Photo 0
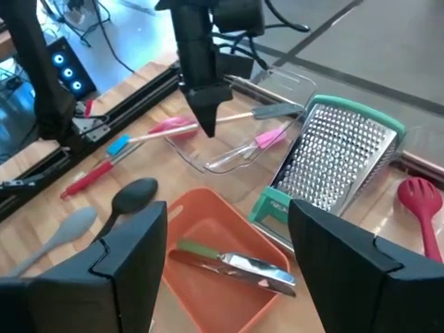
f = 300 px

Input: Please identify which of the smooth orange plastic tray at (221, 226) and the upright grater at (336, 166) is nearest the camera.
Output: The upright grater.
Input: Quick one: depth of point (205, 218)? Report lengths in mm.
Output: About 516 mm.
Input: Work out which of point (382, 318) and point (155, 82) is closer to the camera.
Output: Point (382, 318).
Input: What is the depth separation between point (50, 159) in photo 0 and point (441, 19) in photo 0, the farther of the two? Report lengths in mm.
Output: About 1393 mm.
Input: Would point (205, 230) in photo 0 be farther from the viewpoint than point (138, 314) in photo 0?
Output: Yes.
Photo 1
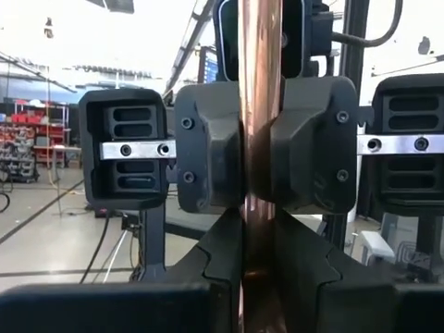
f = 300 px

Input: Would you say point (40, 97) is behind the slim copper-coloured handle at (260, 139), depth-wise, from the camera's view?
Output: Yes.
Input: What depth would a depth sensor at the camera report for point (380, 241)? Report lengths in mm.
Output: About 1466 mm.
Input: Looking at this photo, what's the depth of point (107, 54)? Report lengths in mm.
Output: About 4405 mm.
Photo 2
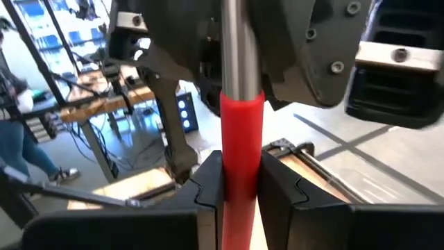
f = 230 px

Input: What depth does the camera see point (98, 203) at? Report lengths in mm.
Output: About 553 mm.
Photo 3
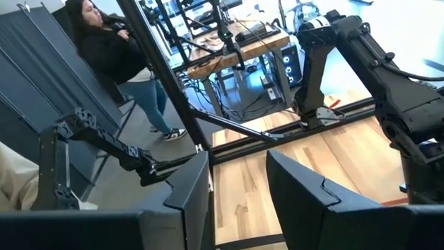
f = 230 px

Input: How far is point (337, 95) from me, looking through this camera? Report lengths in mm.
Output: About 859 mm.
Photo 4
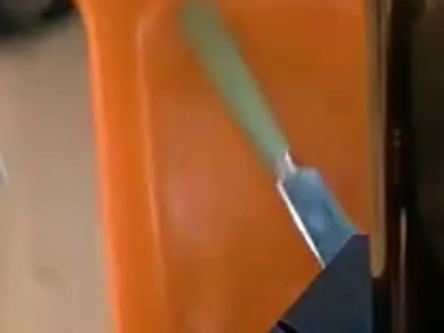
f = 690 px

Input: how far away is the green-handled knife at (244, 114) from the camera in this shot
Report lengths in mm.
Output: About 323 mm.
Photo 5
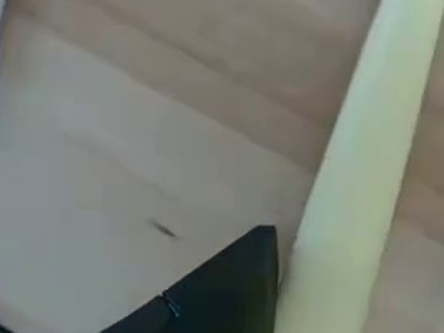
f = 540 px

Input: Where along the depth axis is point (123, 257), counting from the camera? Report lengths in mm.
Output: About 113 mm.
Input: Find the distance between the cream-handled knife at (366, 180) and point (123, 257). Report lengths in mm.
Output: About 51 mm.
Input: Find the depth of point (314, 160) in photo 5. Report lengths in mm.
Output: About 98 mm.
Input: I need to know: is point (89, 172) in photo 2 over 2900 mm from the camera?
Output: No.
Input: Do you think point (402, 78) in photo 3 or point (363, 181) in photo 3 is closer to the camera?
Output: Point (402, 78) in photo 3.
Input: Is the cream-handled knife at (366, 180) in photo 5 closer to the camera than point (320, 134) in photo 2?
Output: Yes.
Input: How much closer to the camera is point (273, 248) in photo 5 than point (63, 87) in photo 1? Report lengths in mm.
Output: 4656 mm.
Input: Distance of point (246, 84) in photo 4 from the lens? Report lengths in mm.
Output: About 323 mm.
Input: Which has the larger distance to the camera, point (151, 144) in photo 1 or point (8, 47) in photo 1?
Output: Point (8, 47) in photo 1.
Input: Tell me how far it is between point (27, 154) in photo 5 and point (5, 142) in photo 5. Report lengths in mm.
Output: About 5 mm.
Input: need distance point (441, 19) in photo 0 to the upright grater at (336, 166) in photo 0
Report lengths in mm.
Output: About 2328 mm.
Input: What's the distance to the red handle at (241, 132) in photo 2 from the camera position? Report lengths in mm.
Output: About 80 mm.
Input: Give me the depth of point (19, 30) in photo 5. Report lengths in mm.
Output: About 106 mm.
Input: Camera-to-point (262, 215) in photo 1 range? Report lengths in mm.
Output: About 91 mm.
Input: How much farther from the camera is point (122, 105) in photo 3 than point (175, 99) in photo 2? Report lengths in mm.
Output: 3328 mm.
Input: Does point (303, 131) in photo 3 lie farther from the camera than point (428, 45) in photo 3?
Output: No.
